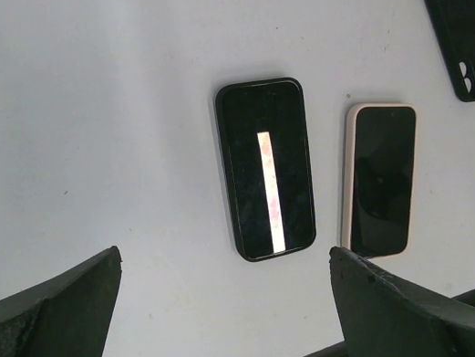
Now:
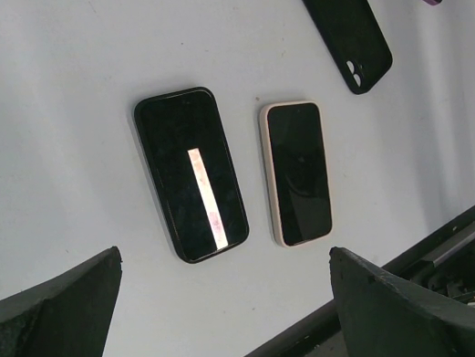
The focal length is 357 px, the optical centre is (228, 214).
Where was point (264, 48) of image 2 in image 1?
[366, 41]
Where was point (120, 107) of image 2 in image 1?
[203, 91]
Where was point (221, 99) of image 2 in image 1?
[309, 92]
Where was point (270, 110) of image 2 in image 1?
[360, 110]
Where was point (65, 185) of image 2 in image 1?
[137, 165]
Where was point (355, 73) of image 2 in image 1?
[466, 77]
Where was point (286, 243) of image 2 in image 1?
hidden
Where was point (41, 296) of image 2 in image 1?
on the gripper
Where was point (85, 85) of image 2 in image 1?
[171, 64]
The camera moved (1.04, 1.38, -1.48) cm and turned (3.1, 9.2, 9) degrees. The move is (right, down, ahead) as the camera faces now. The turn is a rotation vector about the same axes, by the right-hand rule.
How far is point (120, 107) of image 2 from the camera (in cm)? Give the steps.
Match in image 1: (203, 91)
Lens distortion: small
Corrected for the turn = (203, 91) rotated by (-3.1, -9.2, -9) degrees = (127, 119)
Disparity in y = 119 - 107 = 12 px
Pixels from centre = 119 - 214 = -95 px
Depth = (focal length · move down - pixels from centre · move ahead) / disparity = (357 · 1.38 - (-95) · (-1.48)) / 12 = (492.66 - 140.6) / 12 = 352.06 / 12 = 29.3 cm
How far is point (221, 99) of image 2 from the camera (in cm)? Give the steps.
Match in image 1: (309, 92)
Lens distortion: small
Corrected for the turn = (309, 92) rotated by (-3.1, -9.2, -9) degrees = (232, 109)
Disparity in x = 232 - 221 = 11 px
Pixels from centre = 232 - 228 = 4 px
Depth = (focal length · move right - pixels from centre · move ahead) / disparity = (357 · 1.04 - 4 · (-1.48)) / 11 = (371.28 - (-5.92)) / 11 = 377.2 / 11 = 34.3 cm
